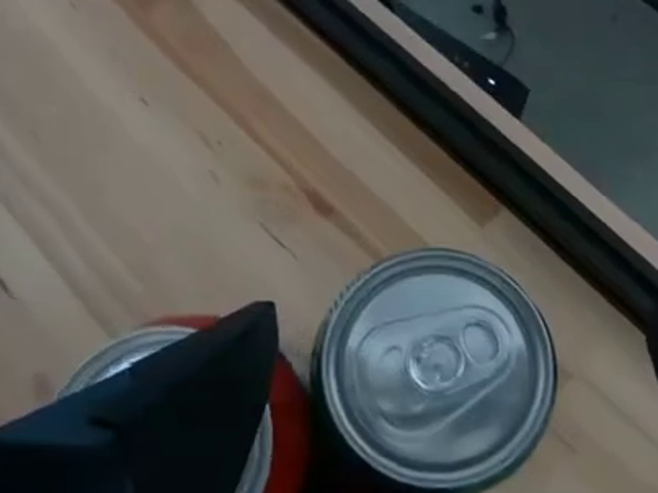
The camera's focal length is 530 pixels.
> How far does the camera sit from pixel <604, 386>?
22.9 centimetres
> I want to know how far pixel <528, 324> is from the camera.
12.7 centimetres
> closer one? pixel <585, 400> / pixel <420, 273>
pixel <420, 273>
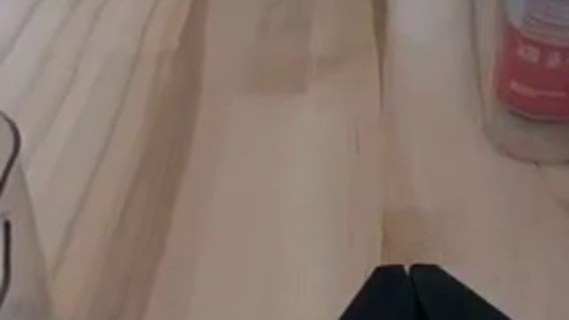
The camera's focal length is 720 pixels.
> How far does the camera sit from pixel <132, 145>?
42.9 centimetres
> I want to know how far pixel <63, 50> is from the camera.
50.9 centimetres
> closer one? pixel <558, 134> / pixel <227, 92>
pixel <558, 134>
